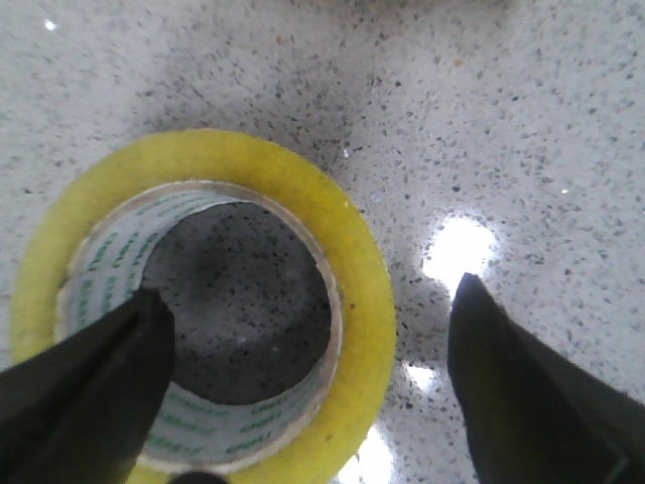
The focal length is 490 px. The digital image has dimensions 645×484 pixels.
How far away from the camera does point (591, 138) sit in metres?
0.181

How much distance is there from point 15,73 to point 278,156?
131mm

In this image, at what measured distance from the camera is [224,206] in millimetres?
190

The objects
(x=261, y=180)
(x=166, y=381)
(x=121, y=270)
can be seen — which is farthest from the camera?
(x=121, y=270)

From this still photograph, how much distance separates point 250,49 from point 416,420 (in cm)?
15.3

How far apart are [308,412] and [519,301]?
90mm

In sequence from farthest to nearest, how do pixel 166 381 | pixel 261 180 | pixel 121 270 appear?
pixel 121 270 → pixel 261 180 → pixel 166 381

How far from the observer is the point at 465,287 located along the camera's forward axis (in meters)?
0.119

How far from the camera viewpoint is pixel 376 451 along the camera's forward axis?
0.181m

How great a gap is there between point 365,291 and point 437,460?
8.4cm

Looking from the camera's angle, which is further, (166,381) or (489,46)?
(489,46)

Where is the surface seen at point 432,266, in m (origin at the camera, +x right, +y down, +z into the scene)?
(0.040, 0.017, 0.183)

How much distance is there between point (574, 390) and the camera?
0.077 m

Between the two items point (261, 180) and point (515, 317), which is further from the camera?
point (515, 317)

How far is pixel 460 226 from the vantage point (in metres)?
0.183

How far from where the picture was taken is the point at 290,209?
140mm

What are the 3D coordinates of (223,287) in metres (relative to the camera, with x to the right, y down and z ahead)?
(-0.038, 0.026, 0.189)

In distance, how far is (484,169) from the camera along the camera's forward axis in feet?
0.602

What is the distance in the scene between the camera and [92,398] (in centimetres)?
7.8

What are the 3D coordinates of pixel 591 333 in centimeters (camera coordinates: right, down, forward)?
(9.5, 4.0, 17.8)

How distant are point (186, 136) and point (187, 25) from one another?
0.074 m

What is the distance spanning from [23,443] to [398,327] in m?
0.137
